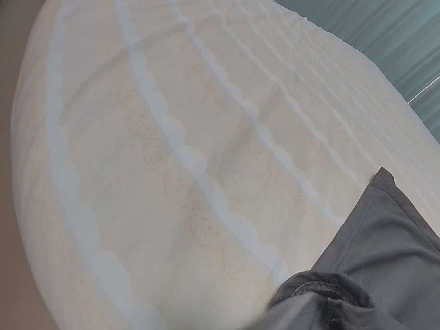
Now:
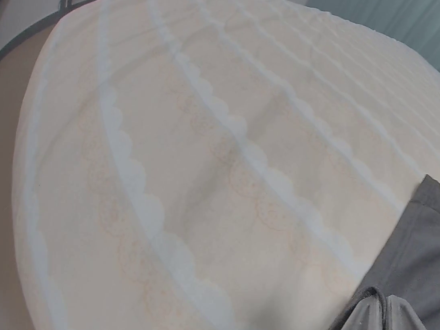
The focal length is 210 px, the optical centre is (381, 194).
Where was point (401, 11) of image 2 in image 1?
[368, 23]
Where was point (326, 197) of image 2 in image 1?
[314, 171]
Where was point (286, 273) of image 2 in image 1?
[291, 216]
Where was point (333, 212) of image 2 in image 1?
[319, 182]
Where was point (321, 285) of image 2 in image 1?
[314, 227]
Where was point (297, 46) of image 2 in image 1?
[283, 49]
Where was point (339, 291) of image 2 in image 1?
[325, 233]
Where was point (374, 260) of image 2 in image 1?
[347, 218]
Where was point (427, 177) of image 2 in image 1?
[382, 168]
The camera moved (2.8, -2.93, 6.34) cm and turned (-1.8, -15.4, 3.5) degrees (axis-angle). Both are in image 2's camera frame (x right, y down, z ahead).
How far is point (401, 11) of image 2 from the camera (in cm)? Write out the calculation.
In image 1: (368, 23)
Lens distortion: too large to triangulate
Depth by eye: about 133.4 cm
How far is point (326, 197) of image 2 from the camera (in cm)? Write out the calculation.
In image 1: (314, 171)
Lens distortion: small
With the camera's turn undone = (314, 171) rotated by (1.8, 15.4, -3.5) degrees = (371, 168)
Parallax in x = 371 - 326 = 45 px
Pixels from centre = 371 - 381 = -10 px
Depth = (focal length * move right - pixels from centre * move ahead) / parallax = (210 * 2.8 - (-10) * 6.34) / 45 = (588 - (-63.4)) / 45 = 651.4 / 45 = 14.5 cm
